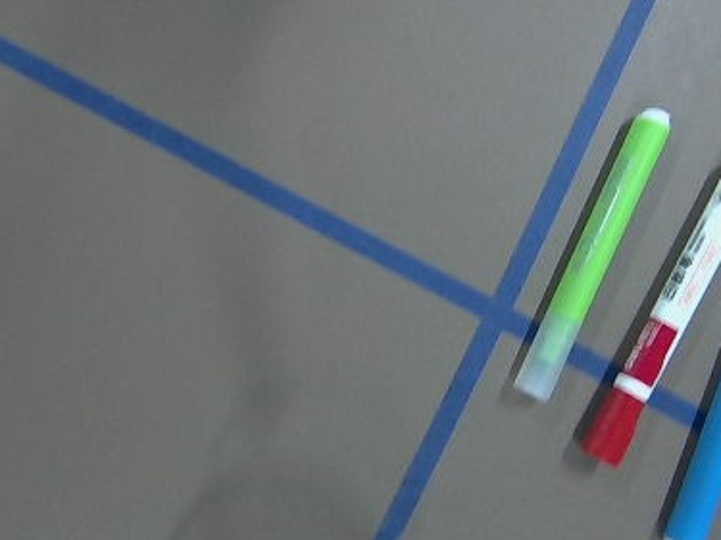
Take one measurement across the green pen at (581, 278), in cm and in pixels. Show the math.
True span ≈ 13.5 cm
Opposite edges: (528, 395), (658, 110)
Span in pixels = √((658 - 528)² + (395 - 110)²) = 313 px
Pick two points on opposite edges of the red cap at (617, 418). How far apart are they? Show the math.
True span ≈ 2.9 cm
Opposite edges: (598, 456), (629, 395)
Span in pixels = √((629 - 598)² + (456 - 395)²) = 68 px
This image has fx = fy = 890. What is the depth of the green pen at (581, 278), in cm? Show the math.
Depth = focal length × true span / span in pixels = 890 × 13.5 / 313 = 38.4 cm
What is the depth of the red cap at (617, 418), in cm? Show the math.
Depth = focal length × true span / span in pixels = 890 × 2.9 / 68 = 38.0 cm
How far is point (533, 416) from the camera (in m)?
0.384
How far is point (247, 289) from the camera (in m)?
0.379
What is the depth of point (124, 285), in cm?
37.6
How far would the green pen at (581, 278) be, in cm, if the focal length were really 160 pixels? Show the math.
Depth = focal length × true span / span in pixels = 160 × 13.5 / 313 = 6.9 cm
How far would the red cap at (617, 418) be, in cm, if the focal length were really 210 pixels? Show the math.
Depth = focal length × true span / span in pixels = 210 × 2.9 / 68 = 9.0 cm
